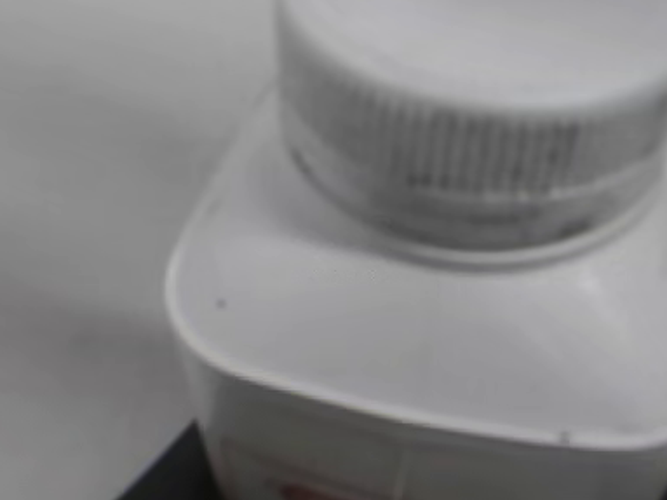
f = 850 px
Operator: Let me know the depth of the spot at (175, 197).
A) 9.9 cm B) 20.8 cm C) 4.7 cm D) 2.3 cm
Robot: B
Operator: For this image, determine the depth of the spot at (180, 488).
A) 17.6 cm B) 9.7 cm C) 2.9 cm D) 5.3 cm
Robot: B
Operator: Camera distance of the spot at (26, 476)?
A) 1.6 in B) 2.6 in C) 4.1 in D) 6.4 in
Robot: D
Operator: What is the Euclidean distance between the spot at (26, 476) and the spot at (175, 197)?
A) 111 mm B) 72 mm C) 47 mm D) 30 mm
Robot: B
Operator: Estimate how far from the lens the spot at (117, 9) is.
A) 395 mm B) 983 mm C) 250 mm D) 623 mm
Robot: C
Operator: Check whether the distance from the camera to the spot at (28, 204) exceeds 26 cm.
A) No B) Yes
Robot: A
